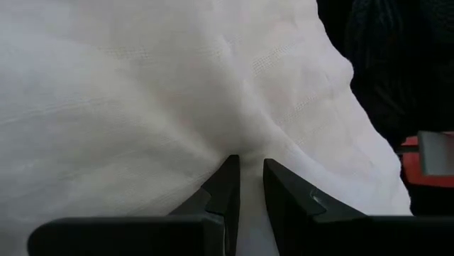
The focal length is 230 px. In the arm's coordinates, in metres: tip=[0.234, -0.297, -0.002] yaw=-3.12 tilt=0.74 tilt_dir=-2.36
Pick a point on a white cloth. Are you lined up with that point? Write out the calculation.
White cloth: pixel (244, 145)
Where the gripper would land if lowered vertically: (250, 170)
Error right in the image ≈ -0.004 m
Error up in the image ≈ 0.012 m
Image right, in the arm's axes = (cos(yaw), sin(yaw)) = (cos(-3.12), sin(-3.12)) = (-1.000, -0.022)
Image up, in the arm's axes = (-sin(yaw), cos(yaw)) = (0.022, -1.000)
Move = error right × image right + error up × image up = -0.004 × (-1.000, -0.022) + 0.012 × (0.022, -1.000) = (0.004, -0.012) m
Goal = tip + move = (0.234, -0.297) + (0.004, -0.012) = (0.238, -0.309) m
Length of the move = √(0.004² + (-0.012)²) = 0.013 m
Lined up (within 0.02 m)? 0.013 < 0.02, so yes
